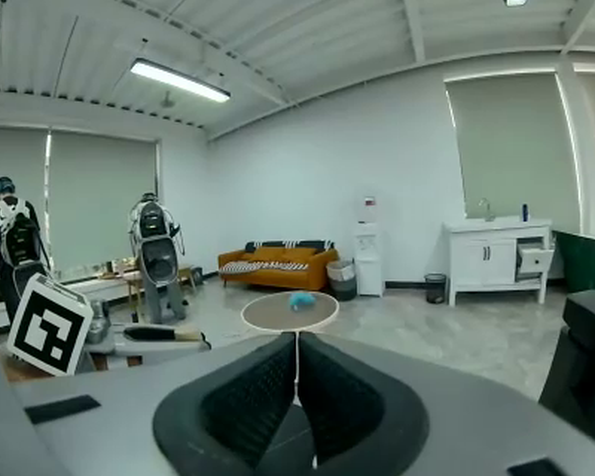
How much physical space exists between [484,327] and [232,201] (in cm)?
398.6

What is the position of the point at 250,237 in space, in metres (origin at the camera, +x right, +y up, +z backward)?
(-0.828, 0.009, -3.917)

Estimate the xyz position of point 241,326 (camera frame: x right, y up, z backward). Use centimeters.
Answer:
(-56.7, -90.9, -219.6)

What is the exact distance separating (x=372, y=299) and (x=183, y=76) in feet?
10.486

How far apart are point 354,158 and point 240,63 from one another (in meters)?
1.875

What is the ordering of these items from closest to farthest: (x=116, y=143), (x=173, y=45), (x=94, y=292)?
(x=173, y=45) < (x=94, y=292) < (x=116, y=143)

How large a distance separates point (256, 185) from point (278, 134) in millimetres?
921

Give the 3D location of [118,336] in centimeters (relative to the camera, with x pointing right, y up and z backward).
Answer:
(-19.2, -11.0, -19.5)

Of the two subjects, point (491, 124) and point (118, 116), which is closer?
point (491, 124)

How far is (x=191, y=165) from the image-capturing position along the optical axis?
386.3 centimetres

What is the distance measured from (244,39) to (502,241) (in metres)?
3.258

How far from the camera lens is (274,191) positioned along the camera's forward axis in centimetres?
353.2

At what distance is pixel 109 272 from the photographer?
2821mm

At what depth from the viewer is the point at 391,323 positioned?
192.8cm

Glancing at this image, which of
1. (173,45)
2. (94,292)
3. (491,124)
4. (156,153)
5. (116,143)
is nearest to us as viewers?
(173,45)

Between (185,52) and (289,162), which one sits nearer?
(185,52)

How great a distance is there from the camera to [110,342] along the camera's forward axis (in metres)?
0.176

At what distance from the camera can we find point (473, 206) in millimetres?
2201

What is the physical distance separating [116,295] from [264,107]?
362.2 cm

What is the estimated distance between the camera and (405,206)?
2579mm

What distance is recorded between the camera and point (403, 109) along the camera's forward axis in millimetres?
2392

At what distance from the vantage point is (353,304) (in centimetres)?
247.1
